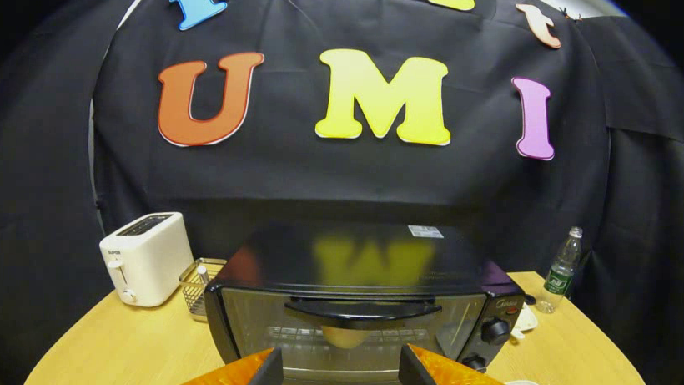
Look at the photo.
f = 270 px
Next, the distance between the toaster at pixel <146, 257> and the dark handle at pixel <362, 310>. Use centimeters. Number only. 39.5
Report the depth value at the bottle at pixel <562, 269>. Use centimeters. Number only. 36.9
Need the closer of the dark handle at pixel <362, 310> and point <458, 247> to the camera. dark handle at pixel <362, 310>
Which would the camera see as farther away: point <431, 169> or the toaster at pixel <146, 257>? point <431, 169>
I want the depth gap: how far behind point <252, 261> is point <135, 205>? Use centimeters. Number only. 33.2
